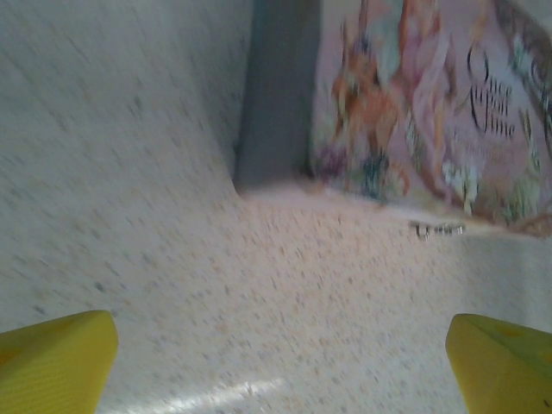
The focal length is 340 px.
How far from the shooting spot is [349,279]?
267mm

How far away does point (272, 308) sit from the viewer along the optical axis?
0.756 ft

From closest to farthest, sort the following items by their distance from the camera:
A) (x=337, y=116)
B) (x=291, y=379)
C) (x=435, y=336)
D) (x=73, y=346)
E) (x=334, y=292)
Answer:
(x=73, y=346)
(x=337, y=116)
(x=291, y=379)
(x=334, y=292)
(x=435, y=336)

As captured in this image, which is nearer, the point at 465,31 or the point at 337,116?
the point at 337,116

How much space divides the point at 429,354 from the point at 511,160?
18.7cm

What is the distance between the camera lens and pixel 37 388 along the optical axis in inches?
2.59

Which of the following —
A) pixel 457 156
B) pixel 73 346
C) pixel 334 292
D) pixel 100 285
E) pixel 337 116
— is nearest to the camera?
pixel 73 346

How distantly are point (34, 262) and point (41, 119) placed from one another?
0.073 metres

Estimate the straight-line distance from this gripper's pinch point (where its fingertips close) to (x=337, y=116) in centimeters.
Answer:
10.2

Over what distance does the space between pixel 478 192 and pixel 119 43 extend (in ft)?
0.777

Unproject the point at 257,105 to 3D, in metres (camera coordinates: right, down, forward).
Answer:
(-0.011, -0.062, 0.205)

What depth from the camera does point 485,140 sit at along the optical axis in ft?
0.733

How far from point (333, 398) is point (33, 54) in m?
0.291

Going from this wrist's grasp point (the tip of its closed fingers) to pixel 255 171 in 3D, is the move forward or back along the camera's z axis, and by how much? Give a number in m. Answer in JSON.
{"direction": "forward", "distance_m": 0.098}

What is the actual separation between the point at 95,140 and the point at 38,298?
8.6 centimetres

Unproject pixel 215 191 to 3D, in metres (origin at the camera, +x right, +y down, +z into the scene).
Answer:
(-0.039, -0.010, 0.215)

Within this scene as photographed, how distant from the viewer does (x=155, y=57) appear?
201mm

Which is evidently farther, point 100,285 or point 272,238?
point 272,238

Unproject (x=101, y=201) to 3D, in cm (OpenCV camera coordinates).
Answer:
(-9.5, -0.3, 18.1)

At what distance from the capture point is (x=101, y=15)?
0.613 ft

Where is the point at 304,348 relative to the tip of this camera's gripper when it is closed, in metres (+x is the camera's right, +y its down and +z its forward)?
(0.020, 0.068, 0.148)

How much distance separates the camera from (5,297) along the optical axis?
15.9 cm

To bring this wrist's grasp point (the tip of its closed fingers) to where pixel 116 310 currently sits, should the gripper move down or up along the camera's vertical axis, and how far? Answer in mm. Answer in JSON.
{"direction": "down", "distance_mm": 23}

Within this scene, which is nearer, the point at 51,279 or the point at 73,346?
the point at 73,346

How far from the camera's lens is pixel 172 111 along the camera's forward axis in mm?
204

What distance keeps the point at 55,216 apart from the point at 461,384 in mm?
187

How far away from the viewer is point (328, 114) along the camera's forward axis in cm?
15.3
